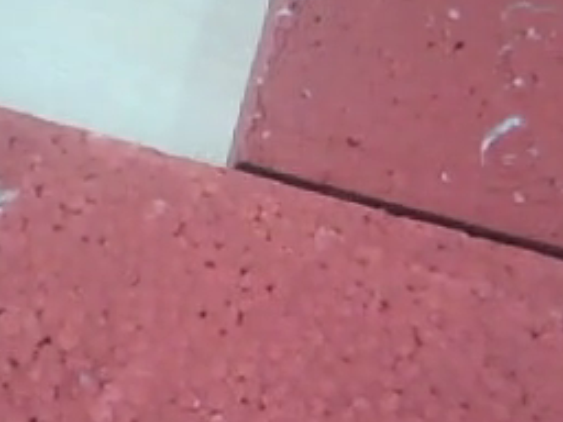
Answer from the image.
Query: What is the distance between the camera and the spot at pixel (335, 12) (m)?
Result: 0.204 m
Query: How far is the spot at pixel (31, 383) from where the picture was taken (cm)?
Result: 18.0 cm
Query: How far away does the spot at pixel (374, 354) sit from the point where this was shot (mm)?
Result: 189 mm
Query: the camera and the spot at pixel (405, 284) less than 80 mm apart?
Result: No
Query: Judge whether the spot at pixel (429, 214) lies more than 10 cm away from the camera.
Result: Yes
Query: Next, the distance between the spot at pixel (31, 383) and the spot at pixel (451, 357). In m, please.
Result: 0.072 m
